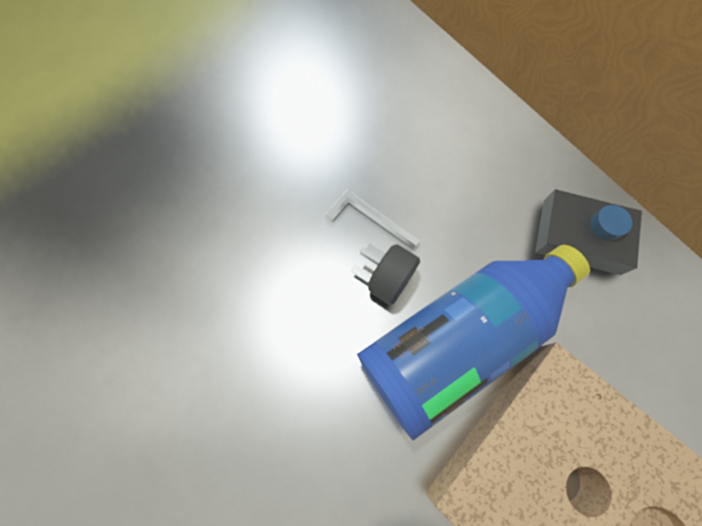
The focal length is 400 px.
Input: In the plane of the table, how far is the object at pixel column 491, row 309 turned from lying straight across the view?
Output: 34 degrees.
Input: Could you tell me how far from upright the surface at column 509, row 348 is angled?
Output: 54 degrees.
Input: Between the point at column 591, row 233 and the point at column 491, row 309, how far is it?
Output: 14 centimeters.
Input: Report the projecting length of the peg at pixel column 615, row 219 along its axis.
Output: 1 centimeter.
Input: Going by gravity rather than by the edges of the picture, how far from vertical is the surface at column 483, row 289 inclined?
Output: 54 degrees.
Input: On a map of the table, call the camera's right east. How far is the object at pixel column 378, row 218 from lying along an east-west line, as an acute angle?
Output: 38 degrees.
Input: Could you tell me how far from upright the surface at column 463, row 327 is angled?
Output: 78 degrees.
